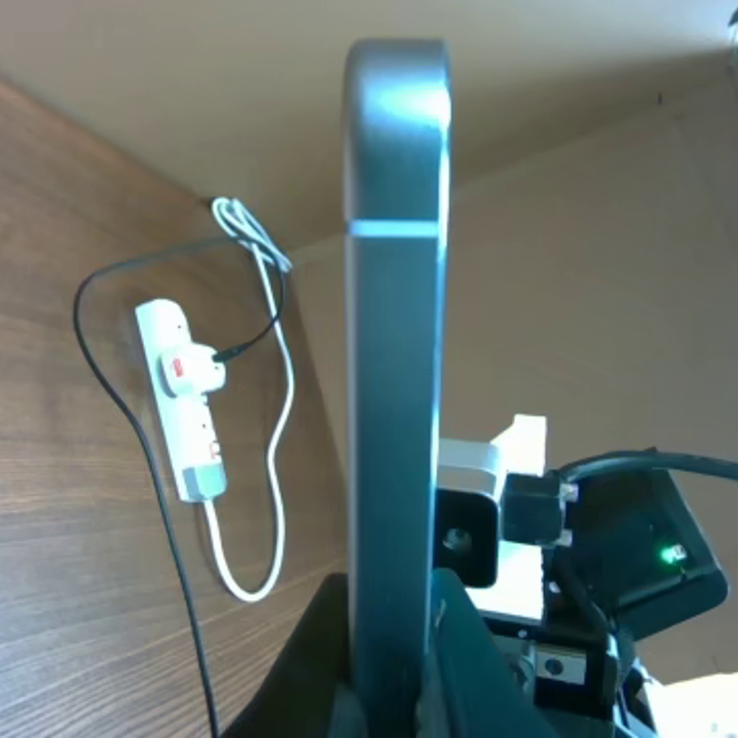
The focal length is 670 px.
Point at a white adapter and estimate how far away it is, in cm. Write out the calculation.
Location: (187, 376)
Endpoints: (170, 302), (215, 494)
Size in the image = sqrt((215 - 170)^2 + (494 - 302)^2) = 197 px
Actual size ≈ 19.8 cm
Depth = focal length * actual size / size in the image = 670 * 19.8 / 197 = 67.3 cm
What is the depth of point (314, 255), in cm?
108.6
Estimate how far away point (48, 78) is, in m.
0.605
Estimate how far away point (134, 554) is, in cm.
55.2
